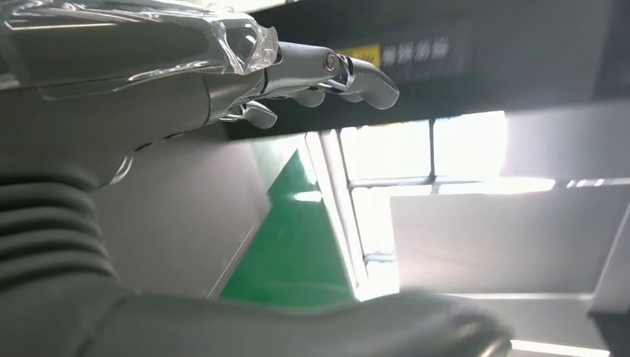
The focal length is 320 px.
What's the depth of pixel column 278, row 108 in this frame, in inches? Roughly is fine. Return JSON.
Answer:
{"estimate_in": 15}
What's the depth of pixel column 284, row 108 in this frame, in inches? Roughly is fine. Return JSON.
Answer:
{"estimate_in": 15}
